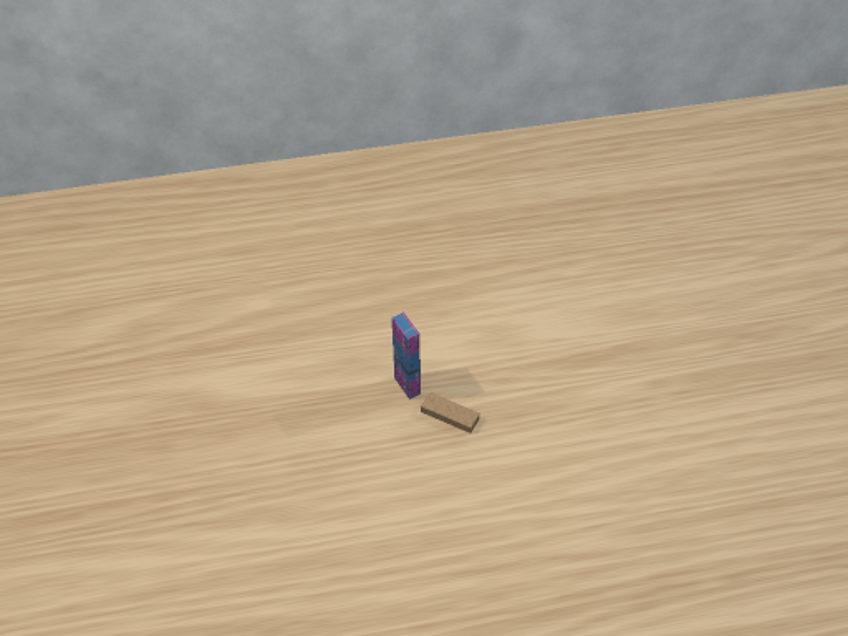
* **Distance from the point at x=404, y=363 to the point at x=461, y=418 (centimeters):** 8.0
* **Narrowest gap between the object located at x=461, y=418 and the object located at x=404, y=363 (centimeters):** 1.1
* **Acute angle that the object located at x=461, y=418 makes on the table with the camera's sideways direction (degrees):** 28
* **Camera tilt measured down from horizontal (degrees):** 51
